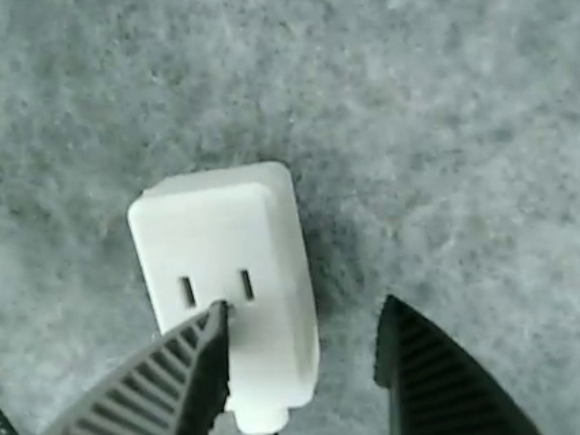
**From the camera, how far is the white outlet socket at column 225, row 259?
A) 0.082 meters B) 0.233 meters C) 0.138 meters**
C)

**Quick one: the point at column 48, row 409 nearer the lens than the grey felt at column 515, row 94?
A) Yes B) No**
B)

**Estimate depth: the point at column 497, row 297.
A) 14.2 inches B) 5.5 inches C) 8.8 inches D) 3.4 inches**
B)

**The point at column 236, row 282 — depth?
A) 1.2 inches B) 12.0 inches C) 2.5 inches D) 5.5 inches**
D)

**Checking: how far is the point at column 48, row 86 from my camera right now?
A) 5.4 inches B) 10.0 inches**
A)

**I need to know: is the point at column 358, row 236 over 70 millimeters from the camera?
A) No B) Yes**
B)

